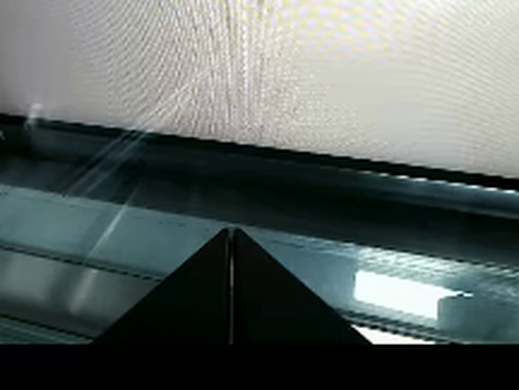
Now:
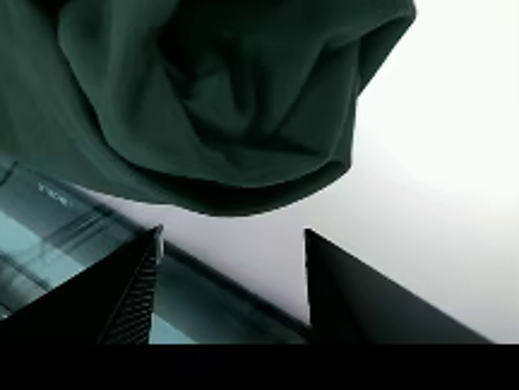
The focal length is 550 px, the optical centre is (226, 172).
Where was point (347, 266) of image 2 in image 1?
on the gripper
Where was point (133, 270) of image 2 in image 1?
on the gripper
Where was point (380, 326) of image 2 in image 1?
on the gripper
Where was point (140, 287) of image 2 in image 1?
on the gripper
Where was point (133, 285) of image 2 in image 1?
on the gripper
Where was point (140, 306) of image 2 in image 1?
on the gripper
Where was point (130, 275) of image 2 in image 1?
on the gripper
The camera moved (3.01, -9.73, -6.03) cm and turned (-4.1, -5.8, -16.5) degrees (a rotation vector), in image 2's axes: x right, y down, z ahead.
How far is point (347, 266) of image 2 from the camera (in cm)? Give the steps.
Same point in image 1: it moves with the camera, so can't triangulate
Depth by eye ≈ 16.3 cm
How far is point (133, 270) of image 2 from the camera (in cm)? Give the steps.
Same point in image 1: it moves with the camera, so can't triangulate
Depth by eye ≈ 15.9 cm
